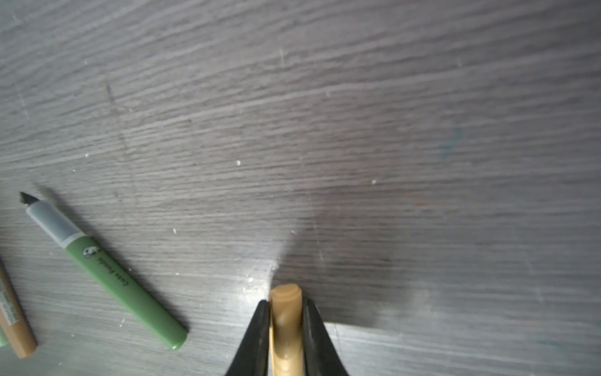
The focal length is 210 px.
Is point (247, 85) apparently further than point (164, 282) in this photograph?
No

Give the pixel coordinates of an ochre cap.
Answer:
[286, 325]

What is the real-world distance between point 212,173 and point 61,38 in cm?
9.3

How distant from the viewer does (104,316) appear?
13.9 cm

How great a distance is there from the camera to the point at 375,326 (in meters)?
0.09

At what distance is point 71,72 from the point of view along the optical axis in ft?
0.33

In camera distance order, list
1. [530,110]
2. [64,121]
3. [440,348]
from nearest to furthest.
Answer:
[530,110] → [440,348] → [64,121]

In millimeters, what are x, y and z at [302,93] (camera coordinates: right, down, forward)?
(6, -33, 76)

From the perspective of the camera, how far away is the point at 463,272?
0.249ft

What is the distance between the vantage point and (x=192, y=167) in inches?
3.74

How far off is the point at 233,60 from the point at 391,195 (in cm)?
7.5

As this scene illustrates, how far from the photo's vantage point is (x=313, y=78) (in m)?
0.07

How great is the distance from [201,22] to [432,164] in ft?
0.32

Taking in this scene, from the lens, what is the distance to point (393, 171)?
74 millimetres

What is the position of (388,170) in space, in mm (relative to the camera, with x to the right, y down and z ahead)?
(36, -6, 75)

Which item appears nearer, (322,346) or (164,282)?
(322,346)

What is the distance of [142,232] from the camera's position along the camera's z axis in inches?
4.42
